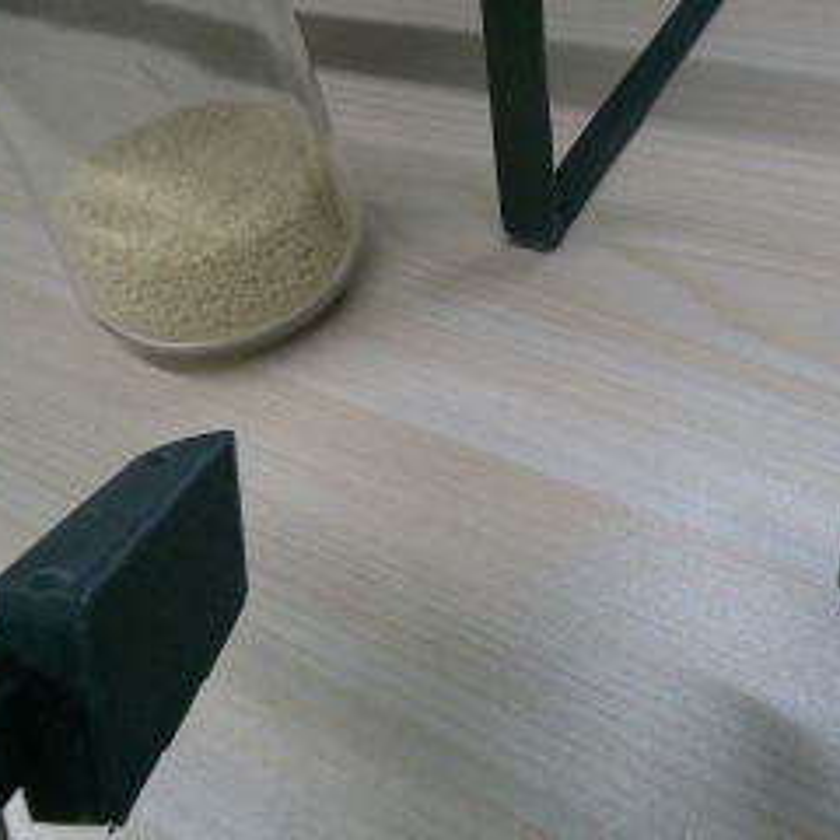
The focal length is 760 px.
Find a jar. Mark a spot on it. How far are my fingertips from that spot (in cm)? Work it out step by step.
Where the fingertips would meet: pixel (530, 478), depth ~ 11.2 cm
Jar: pixel (148, 96), depth ~ 9.7 cm
Ahead = object depth - fingertip depth = 9.7 - 11.2 = -1.5 cm
Right of the fingertips ~ -5.0 cm
Down from the fingertips ~ -5.0 cm
Distance = sqrt(ahead**2 + right**2 + down**2) = sqrt((-1.5)**2 + (-5.0)**2 + (-5.0)**2) = 7.2 cm
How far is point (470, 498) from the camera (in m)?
0.10
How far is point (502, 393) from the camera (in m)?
0.12
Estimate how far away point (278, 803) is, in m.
0.08
